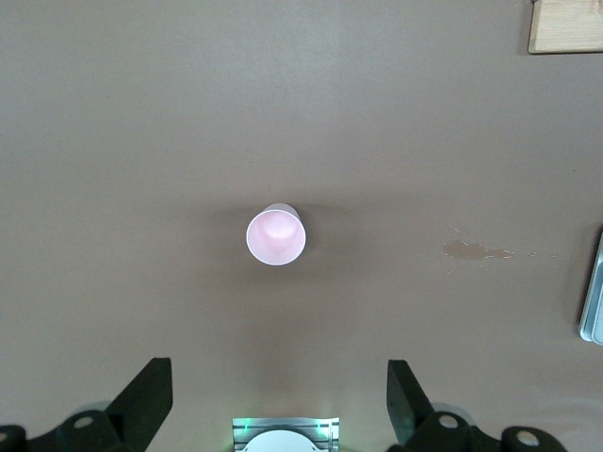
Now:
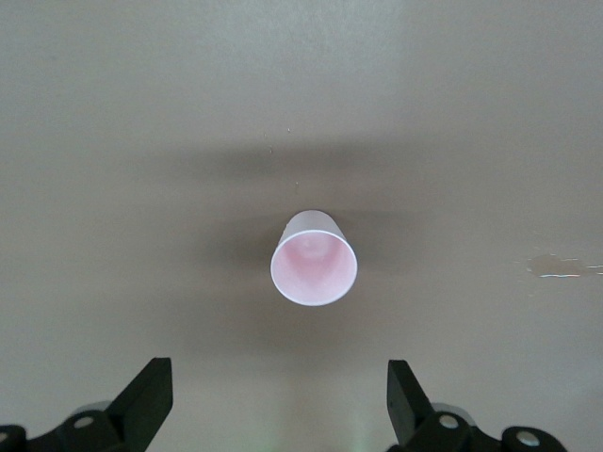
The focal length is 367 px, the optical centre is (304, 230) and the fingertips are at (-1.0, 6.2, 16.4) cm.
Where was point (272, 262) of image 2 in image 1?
[248, 231]
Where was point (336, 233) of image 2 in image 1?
[293, 214]
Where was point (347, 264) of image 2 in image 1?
[299, 236]
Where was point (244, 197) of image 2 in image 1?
[230, 192]
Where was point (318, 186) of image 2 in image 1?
[284, 186]
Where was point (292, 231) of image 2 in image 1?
[262, 211]
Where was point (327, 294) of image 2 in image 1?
[286, 258]
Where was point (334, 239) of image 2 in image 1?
[291, 219]
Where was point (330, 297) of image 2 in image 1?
[288, 259]
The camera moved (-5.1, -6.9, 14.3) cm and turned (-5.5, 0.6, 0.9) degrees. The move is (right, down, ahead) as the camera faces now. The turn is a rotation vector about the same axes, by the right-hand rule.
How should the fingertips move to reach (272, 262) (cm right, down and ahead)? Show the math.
In image 1: (248, 231)
Lens distortion: small
Corrected for the turn = (248, 231) rotated by (5.5, -0.6, -0.9) degrees = (244, 197)
Parallax in y = 197 - 262 = -65 px
Pixels from centre = 197 - 230 = -33 px
Depth = (focal length * move down - pixels from centre * move ahead) / parallax = (367 * (-6.9) - (-33) * 14.3) / (-65) = (-2532.3 - (-471.9)) / (-65) = -2060.4 / (-65) = 31.7 cm
Right of the camera = (x - centre x) * depth / focal length = (272 - 304) * 31.7 / 367 = -2.8 cm
Down from the camera = (y - centre y) * depth / focal length = (262 - 230) * 31.7 / 367 = 2.8 cm
From the fingertips = (right, down, depth) - fingertips = (-2.8, 2.8, 31.7) - (-1.0, 6.2, 16.4) = (-1.8, -3.4, 15.3) cm
Would closing now pinch that exact spot? no
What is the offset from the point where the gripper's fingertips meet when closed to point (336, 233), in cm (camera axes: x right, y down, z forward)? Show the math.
In image 1: (293, 214)
Lens distortion: small
Corrected for the turn = (293, 214) rotated by (5.5, -0.6, -0.9) degrees = (289, 179)
Parallax in y = 179 - 233 = -54 px
Pixels from centre = 179 - 230 = -51 px
Depth = (focal length * move down - pixels from centre * move ahead) / parallax = (367 * (-6.9) - (-51) * 14.3) / (-54) = (-2532.3 - (-729.3)) / (-54) = -1803 / (-54) = 33.4 cm
Right of the camera = (x - centre x) * depth / focal length = (336 - 304) * 33.4 / 367 = 2.9 cm
Down from the camera = (y - centre y) * depth / focal length = (233 - 230) * 33.4 / 367 = 0.3 cm
From the fingertips = (right, down, depth) - fingertips = (2.9, 0.3, 33.4) - (-1.0, 6.2, 16.4) = (3.9, -5.9, 17.0) cm
Would closing now pinch that exact spot? no
